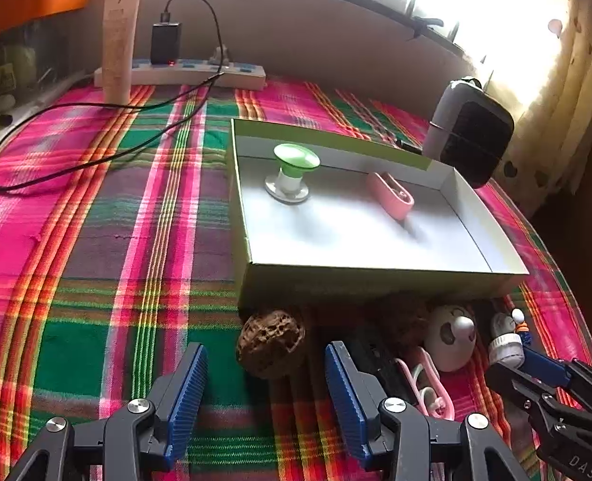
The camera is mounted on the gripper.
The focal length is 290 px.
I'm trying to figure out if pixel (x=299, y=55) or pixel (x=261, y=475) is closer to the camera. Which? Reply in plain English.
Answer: Pretty sure it's pixel (x=261, y=475).
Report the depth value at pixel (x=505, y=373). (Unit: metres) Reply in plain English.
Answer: Maybe 0.129 meters.
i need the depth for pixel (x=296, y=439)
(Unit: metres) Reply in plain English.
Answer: It's 0.103 meters away.
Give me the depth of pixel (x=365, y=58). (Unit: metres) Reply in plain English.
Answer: Close to 0.523 meters.
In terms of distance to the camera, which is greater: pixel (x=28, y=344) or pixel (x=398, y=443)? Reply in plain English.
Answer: Pixel (x=28, y=344) is further away.
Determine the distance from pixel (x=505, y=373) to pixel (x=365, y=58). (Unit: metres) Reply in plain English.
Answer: 0.607 meters or so.
